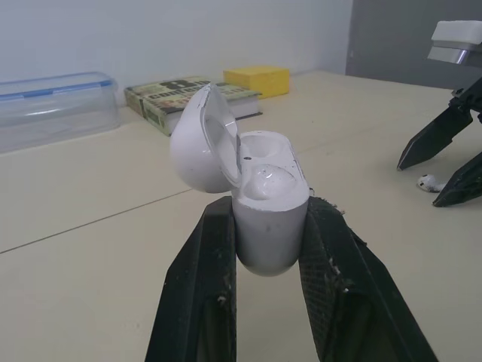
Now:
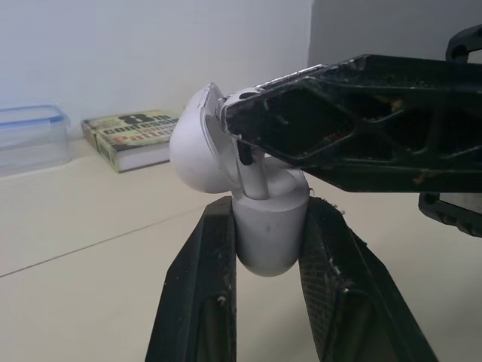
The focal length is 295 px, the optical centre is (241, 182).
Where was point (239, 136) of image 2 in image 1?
moved
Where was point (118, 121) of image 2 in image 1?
[161, 87]
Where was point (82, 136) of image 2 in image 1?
[126, 104]
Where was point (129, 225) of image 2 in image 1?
[186, 182]
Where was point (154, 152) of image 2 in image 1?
hidden
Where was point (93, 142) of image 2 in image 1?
[138, 108]
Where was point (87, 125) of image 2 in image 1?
[131, 92]
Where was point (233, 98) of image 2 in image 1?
moved
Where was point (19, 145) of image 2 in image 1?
[72, 110]
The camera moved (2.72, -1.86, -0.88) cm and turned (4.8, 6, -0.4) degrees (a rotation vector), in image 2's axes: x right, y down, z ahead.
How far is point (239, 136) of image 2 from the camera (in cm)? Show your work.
Same point in image 1: it moved, so can't triangulate
Depth: about 6.2 cm
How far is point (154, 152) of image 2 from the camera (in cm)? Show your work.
Same point in image 1: hidden, so can't triangulate
Depth: about 44.7 cm
